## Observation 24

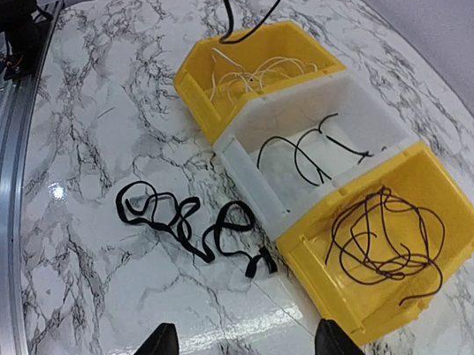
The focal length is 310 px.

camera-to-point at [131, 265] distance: 27.8 cm
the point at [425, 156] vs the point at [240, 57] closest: the point at [425, 156]
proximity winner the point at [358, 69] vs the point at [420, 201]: the point at [420, 201]
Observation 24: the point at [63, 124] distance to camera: 36.9 cm
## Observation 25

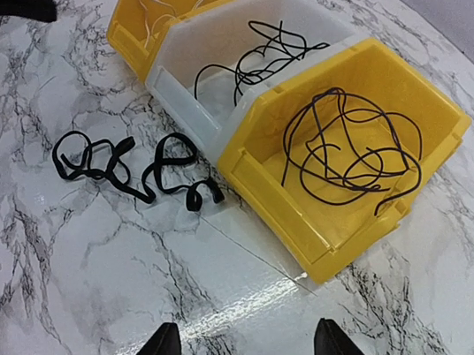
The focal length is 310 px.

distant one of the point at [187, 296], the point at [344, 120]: the point at [344, 120]
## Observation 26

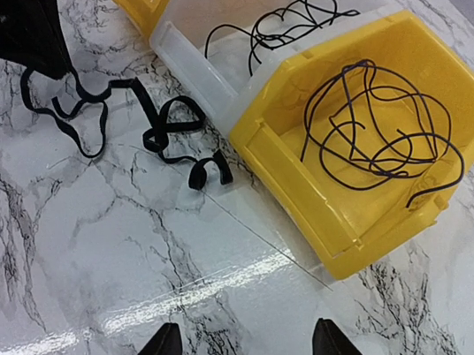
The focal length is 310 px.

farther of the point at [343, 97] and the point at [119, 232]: the point at [343, 97]
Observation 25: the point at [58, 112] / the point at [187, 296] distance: 25.5 cm
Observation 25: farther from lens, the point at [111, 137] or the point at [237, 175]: the point at [111, 137]
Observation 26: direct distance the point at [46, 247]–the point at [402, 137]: 29.9 cm
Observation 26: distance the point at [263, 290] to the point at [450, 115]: 20.4 cm
